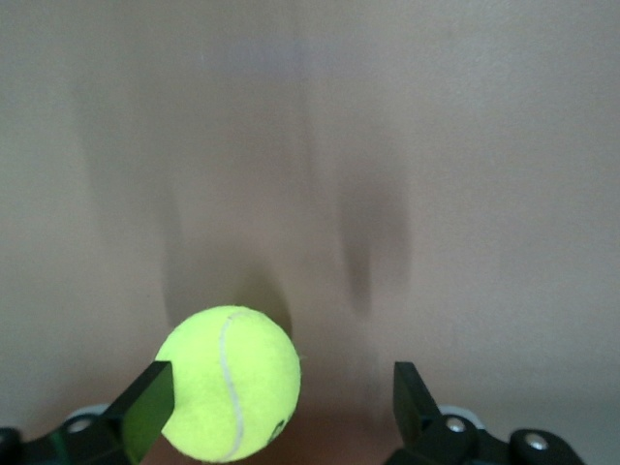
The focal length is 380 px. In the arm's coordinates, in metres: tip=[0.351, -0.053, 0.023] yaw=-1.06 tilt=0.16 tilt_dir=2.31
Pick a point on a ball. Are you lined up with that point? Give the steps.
Ball: pixel (232, 383)
Spot straight below the gripper: (287, 370)
Offset right in the picture ≈ -0.016 m
Offset up in the picture ≈ 0.007 m (measured in the arm's xy plane; from this camera angle, the point appears below the landing spot)
Picture right, in the arm's axes = (cos(yaw), sin(yaw)) = (cos(-1.06), sin(-1.06)) = (0.489, -0.872)
Picture up, in the arm's axes = (-sin(yaw), cos(yaw)) = (0.872, 0.489)
Move = offset right · picture right + offset up · picture up = -0.016 · (0.489, -0.872) + 0.007 · (0.872, 0.489) = (-0.002, 0.017) m
Target = tip + move = (0.351, -0.053) + (-0.002, 0.017) = (0.349, -0.036) m
Distance to move = √((-0.002)² + 0.017²) = 0.017 m
Lined up (within 0.02 m)? 0.017 < 0.02, so yes
